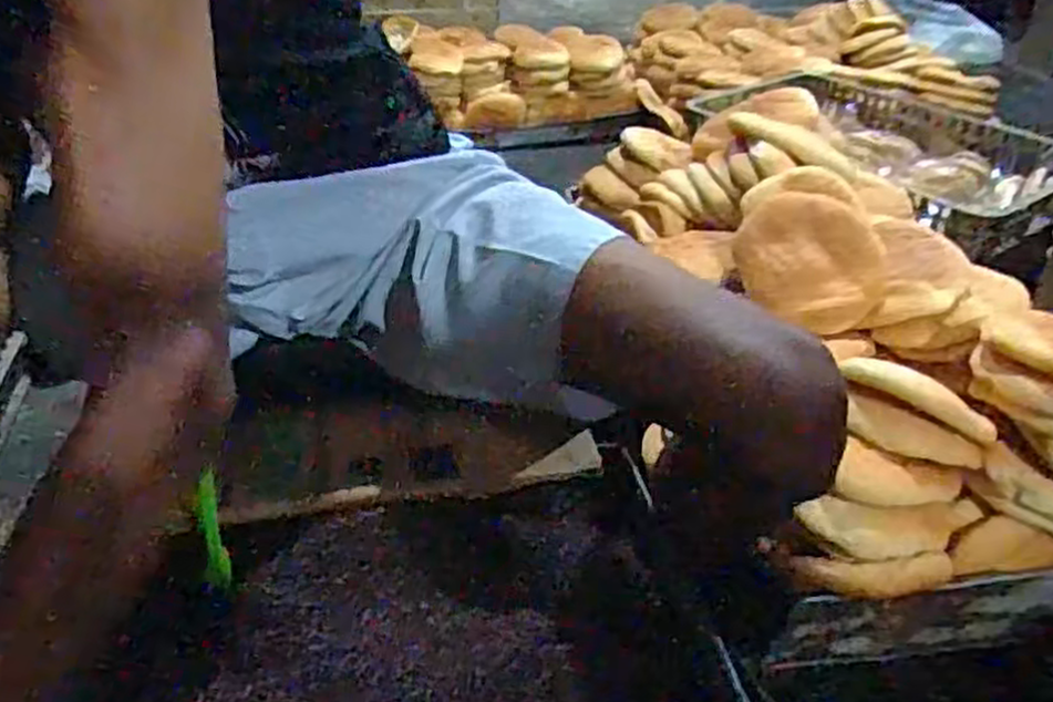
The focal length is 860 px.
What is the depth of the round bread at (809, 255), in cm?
88.7
